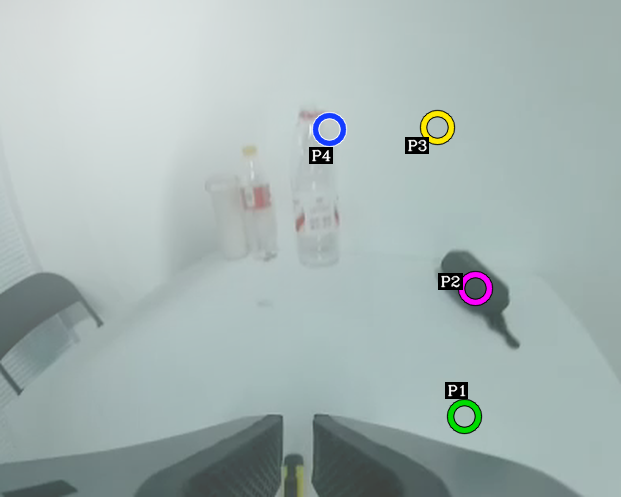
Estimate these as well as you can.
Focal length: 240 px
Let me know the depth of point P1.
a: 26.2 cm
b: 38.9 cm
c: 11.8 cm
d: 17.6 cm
d
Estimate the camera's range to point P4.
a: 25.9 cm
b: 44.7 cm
b
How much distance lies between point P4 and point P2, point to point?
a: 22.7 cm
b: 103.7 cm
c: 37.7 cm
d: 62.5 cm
c
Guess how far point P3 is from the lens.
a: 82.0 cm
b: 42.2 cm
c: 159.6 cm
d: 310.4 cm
b
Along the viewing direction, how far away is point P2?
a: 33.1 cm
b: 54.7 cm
a
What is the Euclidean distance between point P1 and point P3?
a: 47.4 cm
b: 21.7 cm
a
